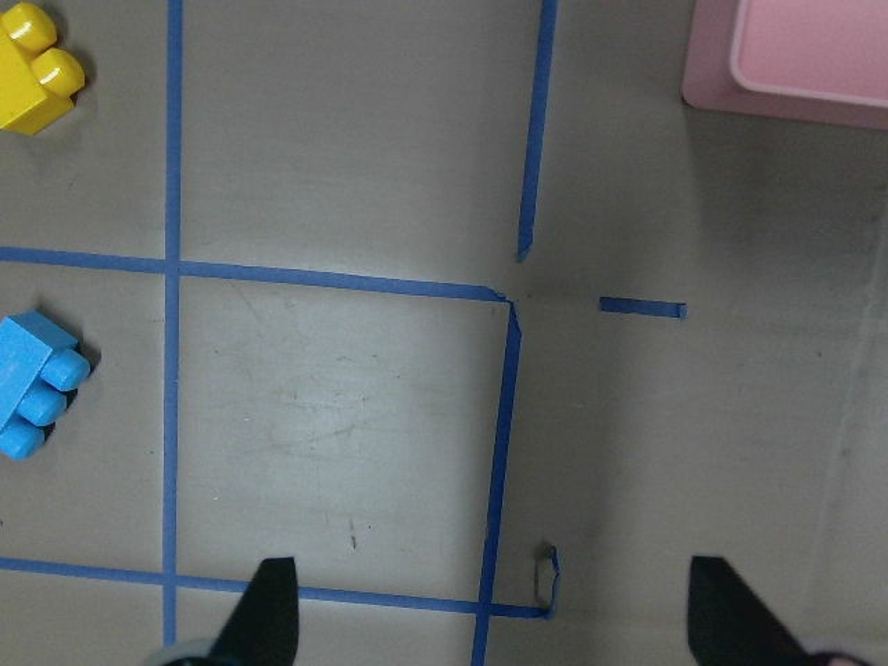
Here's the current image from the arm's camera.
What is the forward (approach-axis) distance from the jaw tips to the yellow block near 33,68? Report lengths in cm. Roughly 26 cm.
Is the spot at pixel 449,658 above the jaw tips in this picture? No.
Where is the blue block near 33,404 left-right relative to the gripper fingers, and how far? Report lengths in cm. Left by 30 cm.
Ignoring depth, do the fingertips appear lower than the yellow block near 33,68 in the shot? Yes.
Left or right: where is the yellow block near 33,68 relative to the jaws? Left.
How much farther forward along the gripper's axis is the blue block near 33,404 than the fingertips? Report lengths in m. Roughly 0.27 m.
